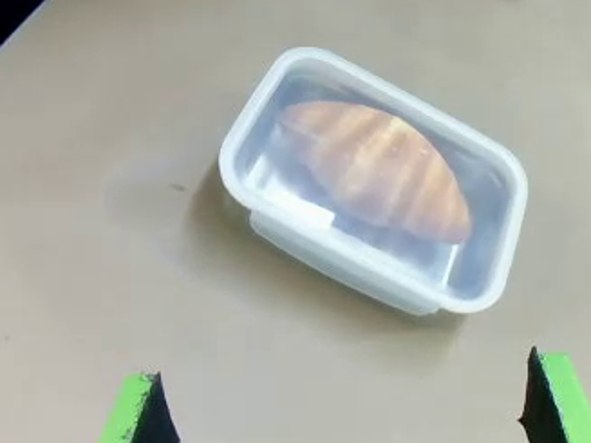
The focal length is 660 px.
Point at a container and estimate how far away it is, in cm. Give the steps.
Position in the image: (402, 208)
Edges: (240, 114), (510, 262)
Size in pixels = sqrt((510 - 240)^2 + (262 - 114)^2) = 308 px
Actual size ≈ 19.3 cm
Distance from the camera = focal length * actual size / size in pixels = 660 * 19.3 / 308 = 41.4 cm
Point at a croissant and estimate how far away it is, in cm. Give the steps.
Position in the image: (365, 158)
Edges: (279, 123), (466, 208)
Size in pixels = sqrt((466 - 279)^2 + (208 - 123)^2) = 205 px
Actual size ≈ 13.8 cm
Distance from the camera = focal length * actual size / size in pixels = 660 * 13.8 / 205 = 44.4 cm
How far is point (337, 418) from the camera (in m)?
0.381
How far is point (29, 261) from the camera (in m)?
0.367
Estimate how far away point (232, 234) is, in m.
0.418
